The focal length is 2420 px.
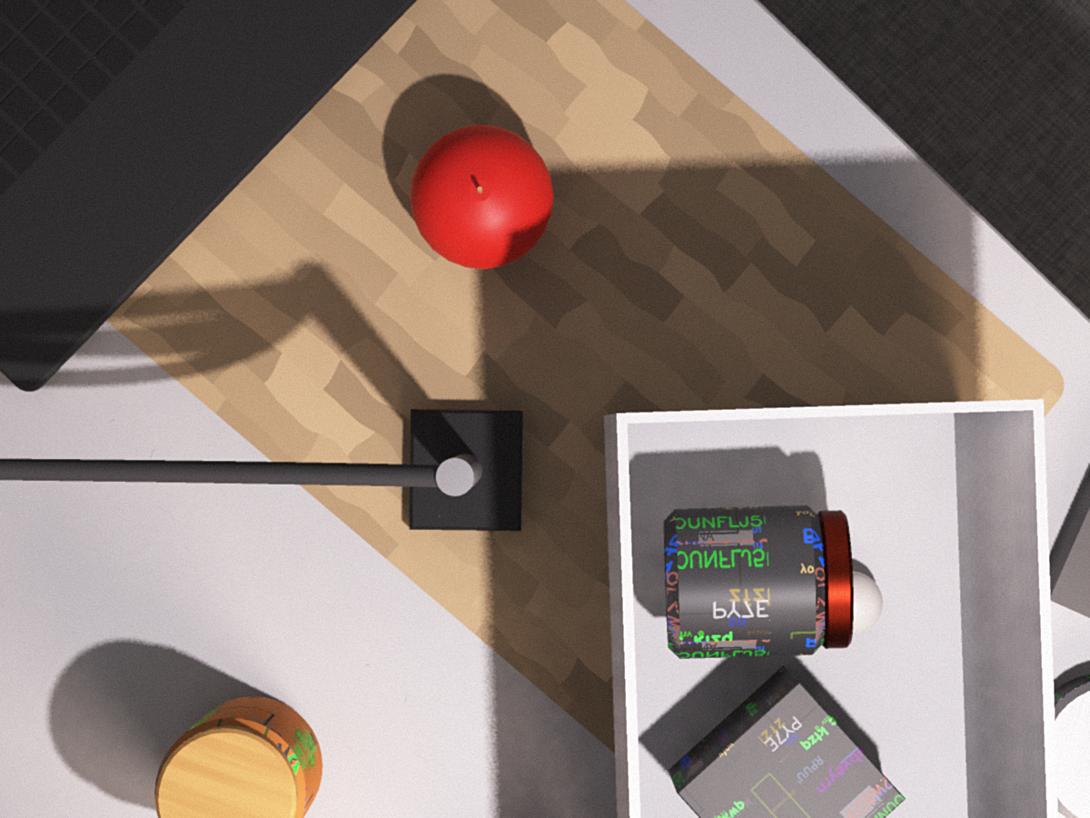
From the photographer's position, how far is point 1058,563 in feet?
4.365

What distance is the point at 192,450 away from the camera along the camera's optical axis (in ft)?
4.435

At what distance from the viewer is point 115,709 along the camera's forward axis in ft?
4.431

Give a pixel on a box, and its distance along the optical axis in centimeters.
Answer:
[781, 763], 126.4 centimeters

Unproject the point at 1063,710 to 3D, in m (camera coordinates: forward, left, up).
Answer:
(1.317, -0.282, -0.164)

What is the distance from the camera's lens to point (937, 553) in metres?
1.349

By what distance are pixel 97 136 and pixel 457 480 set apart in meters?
0.331

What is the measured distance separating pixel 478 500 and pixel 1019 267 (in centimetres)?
33.0

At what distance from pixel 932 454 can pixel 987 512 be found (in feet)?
0.320

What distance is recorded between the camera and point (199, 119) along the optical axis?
1.340 m

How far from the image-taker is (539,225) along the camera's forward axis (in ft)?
4.267

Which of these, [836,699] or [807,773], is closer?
[807,773]

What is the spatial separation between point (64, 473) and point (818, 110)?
469 mm

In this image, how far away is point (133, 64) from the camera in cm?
134.1

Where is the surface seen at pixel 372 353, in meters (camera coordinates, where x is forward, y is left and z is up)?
(1.352, 0.096, 0.031)

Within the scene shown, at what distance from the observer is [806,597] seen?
4.084 feet
